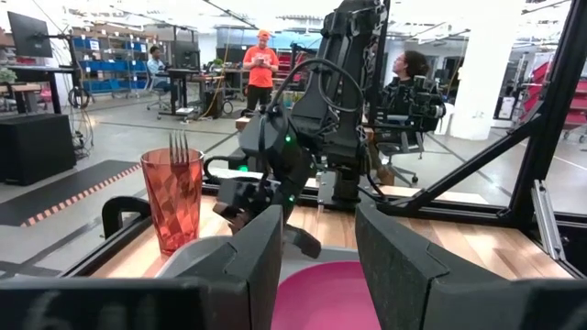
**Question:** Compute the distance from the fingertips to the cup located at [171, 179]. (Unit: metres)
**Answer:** Roughly 0.378 m

